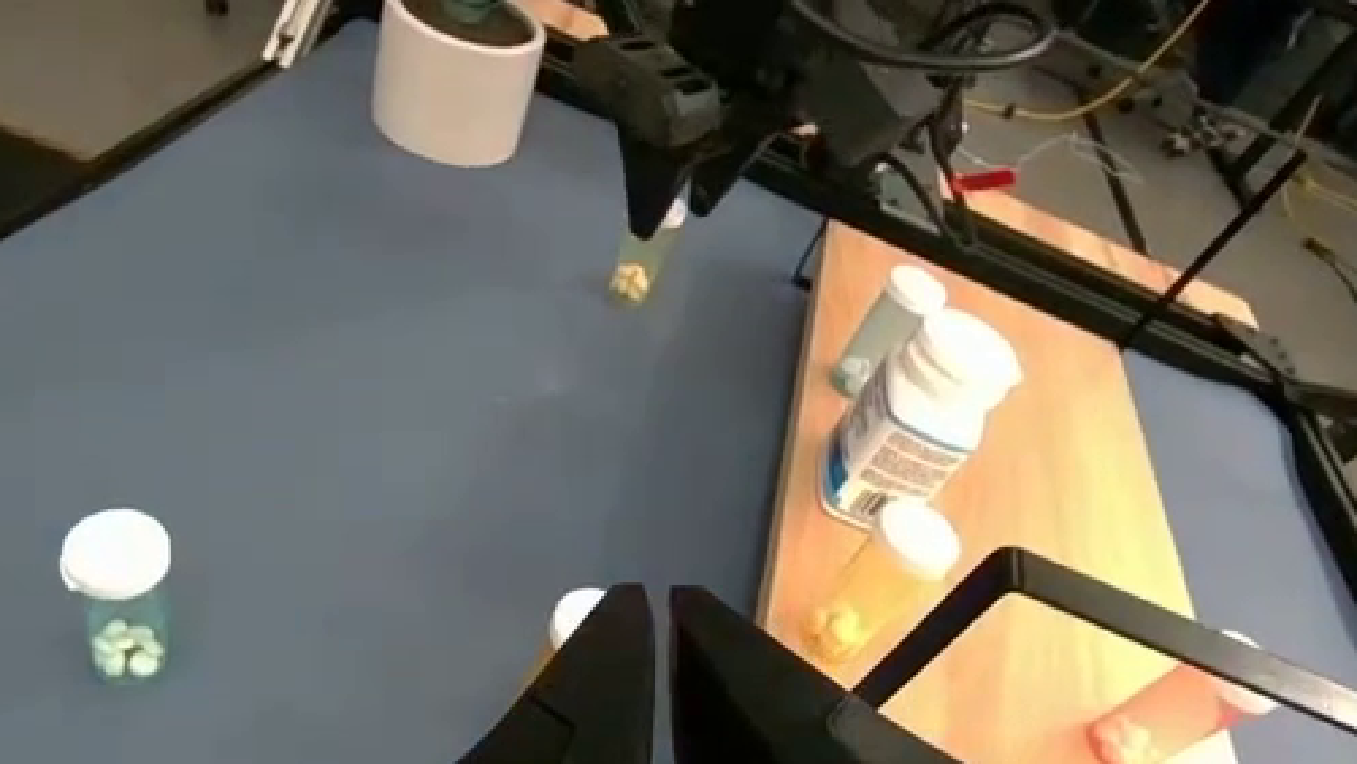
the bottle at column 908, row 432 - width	44 mm
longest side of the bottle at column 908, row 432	89 mm
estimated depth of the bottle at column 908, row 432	321 mm
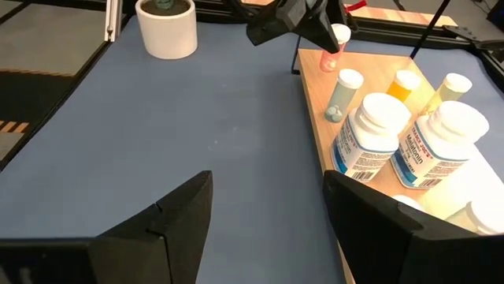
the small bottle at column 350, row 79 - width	22 mm
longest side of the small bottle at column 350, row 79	63 mm
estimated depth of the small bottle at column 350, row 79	273 mm
